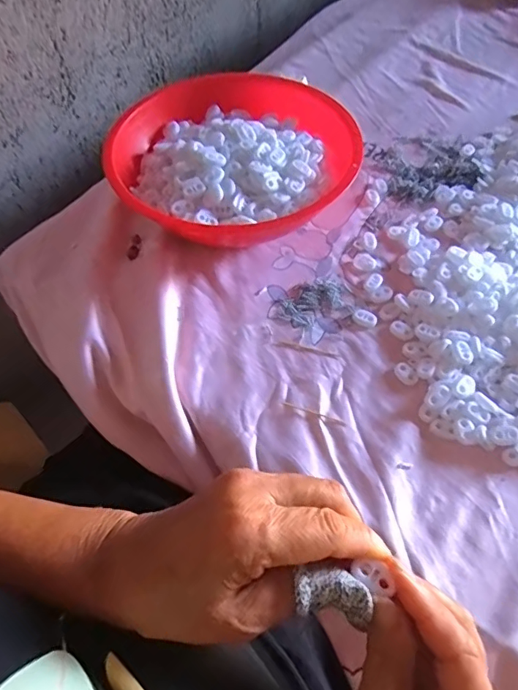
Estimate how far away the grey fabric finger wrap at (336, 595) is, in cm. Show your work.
Opposite edges: (295, 597), (372, 597)
Actual size ≈ 3.6 cm
Size in pixels = 372 - 295 = 77 px
Focal length ≈ 490 px
Depth = focal length · actual size / size in pixels = 490 · 3.6 / 77 = 22.9 cm
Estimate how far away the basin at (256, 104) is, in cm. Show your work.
Opposite edges: (101, 159), (362, 159)
Actual size ≈ 28.1 cm
Size in pixels = 362 - 101 = 261 px
Depth = focal length · actual size / size in pixels = 490 · 28.1 / 261 = 52.8 cm
